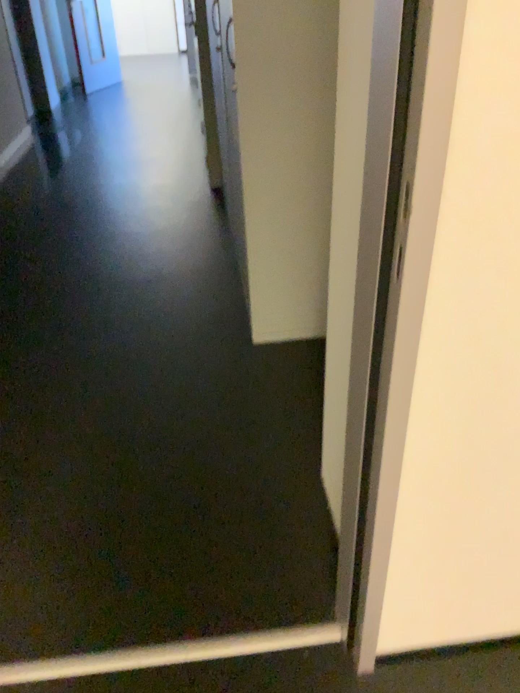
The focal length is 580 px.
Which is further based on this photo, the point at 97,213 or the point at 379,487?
the point at 97,213

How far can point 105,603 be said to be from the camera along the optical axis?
1.41 metres

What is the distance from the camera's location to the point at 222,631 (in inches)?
52.4

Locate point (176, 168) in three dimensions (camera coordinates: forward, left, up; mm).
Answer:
(4652, 660, 1366)

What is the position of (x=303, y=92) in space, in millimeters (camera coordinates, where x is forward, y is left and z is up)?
(1882, -143, 797)

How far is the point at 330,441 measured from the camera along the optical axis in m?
1.29

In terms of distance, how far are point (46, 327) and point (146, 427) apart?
870 millimetres

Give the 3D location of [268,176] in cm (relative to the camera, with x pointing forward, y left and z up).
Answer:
(199, -3, 56)

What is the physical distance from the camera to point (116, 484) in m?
1.74

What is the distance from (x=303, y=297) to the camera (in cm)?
230

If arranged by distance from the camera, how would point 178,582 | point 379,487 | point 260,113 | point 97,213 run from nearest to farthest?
point 379,487, point 178,582, point 260,113, point 97,213

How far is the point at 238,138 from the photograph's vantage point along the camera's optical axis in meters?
1.96

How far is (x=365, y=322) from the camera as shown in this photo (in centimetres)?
86

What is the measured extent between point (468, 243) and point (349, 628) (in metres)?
0.86

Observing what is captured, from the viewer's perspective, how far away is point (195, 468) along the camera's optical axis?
177 centimetres

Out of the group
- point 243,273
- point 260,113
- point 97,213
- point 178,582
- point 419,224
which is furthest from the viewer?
point 97,213

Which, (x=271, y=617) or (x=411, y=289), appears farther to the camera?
(x=271, y=617)

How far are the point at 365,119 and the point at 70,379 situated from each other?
174 cm

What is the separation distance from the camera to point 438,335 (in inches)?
32.0

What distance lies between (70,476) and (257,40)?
4.77 ft

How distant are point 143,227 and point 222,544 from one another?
2.42 metres

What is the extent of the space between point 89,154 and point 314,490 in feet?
13.6

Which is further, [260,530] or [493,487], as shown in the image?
[260,530]
